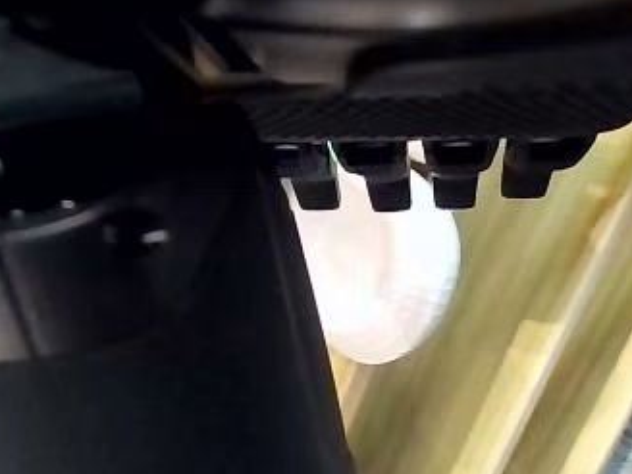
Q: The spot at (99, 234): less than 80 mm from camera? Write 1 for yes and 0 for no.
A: 1
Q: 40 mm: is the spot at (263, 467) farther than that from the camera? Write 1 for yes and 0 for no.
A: 1
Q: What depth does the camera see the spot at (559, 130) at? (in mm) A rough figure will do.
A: Close to 69 mm.
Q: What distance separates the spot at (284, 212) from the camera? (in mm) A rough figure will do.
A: Close to 71 mm.
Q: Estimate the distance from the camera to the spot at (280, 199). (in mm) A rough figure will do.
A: The spot at (280, 199) sits about 70 mm away.
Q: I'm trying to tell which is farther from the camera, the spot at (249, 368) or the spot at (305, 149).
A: Looks like the spot at (305, 149).
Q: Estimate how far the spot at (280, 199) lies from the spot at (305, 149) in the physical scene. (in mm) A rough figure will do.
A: They're about 16 mm apart.
